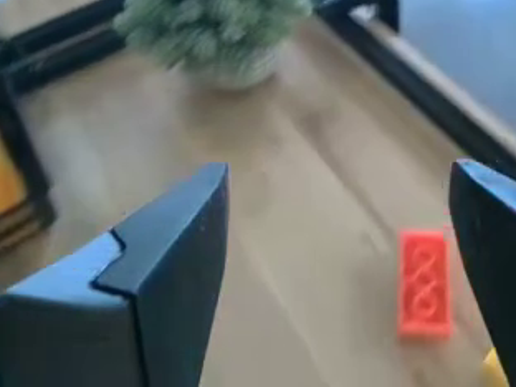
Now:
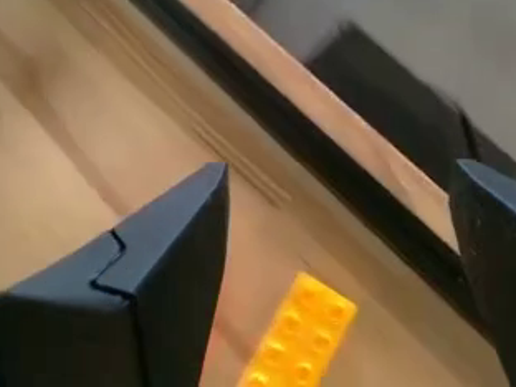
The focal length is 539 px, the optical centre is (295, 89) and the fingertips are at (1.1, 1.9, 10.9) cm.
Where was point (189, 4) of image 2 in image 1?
[426, 78]
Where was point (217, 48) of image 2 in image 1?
[452, 112]
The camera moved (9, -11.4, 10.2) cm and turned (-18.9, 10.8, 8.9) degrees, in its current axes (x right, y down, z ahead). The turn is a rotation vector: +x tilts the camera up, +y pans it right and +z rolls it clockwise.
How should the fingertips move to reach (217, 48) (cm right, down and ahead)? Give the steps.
Same point in image 1: (452, 112)
Lens distortion: small
Without the rotation = (452, 112) rotated by (18.9, -10.8, -8.9) degrees = (338, -85)
Parallax in y = -85 - 48 = -133 px
Pixels from centre = -85 - 89 = -174 px
Depth = (focal length · move down - pixels from centre · move ahead) / parallax = (539 · (-11.4) - (-174) · 10.2) / (-133) = (-6144.6 - (-1774.8)) / (-133) = -4369.8 / (-133) = 32.9 cm
Right of the camera = (x - centre x) · depth / focal length = (217 - 295) · 32.9 / 539 = -4.8 cm
Down from the camera = (y - centre y) · depth / focal length = (48 - 89) · 32.9 / 539 = -2.5 cm
Offset = (right, down, depth) - fingertips = (-4.8, -2.5, 32.9) - (1.1, 1.9, 10.9) = (-5.9, -4.4, 22.0) cm
Would the fingertips close on that exact spot? no
